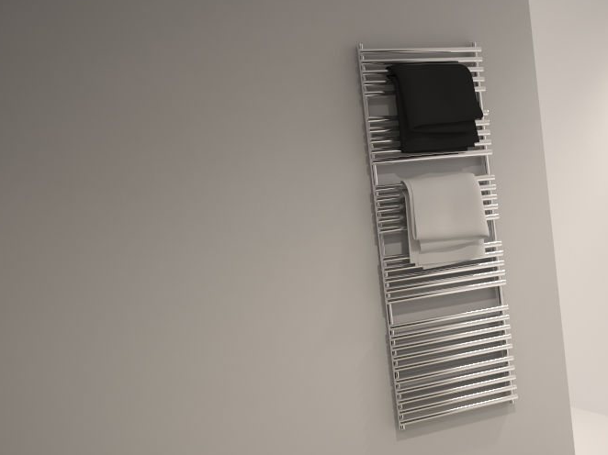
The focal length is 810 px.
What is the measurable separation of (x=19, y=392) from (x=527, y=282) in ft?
5.69

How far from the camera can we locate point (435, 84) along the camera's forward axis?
2.68 meters

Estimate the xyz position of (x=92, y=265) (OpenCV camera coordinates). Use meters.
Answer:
(-0.61, 0.11, 2.39)

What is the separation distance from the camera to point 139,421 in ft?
7.93

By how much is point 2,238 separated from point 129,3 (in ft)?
2.54

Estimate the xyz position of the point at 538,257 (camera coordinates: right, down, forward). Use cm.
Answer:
(86, 11, 294)

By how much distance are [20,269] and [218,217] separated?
22.9 inches

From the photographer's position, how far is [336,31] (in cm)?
268

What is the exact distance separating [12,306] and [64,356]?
200mm

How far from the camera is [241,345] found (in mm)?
2534

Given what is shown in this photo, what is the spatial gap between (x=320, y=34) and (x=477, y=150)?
0.67 meters

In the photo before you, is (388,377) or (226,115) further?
(388,377)

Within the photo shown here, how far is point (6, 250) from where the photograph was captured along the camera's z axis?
2309mm

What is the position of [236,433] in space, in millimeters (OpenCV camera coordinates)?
(-207, 637, 2520)

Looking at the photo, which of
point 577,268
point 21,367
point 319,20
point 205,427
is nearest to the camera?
point 21,367

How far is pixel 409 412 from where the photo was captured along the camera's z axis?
2.68m

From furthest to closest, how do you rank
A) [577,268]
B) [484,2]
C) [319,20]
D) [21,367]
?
[577,268] → [484,2] → [319,20] → [21,367]

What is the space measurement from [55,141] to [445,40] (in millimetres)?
1349

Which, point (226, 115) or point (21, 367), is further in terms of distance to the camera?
point (226, 115)

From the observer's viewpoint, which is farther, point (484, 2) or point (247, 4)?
point (484, 2)

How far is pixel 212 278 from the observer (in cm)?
251

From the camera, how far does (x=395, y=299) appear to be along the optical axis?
2677 mm

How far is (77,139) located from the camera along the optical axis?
2.38 meters
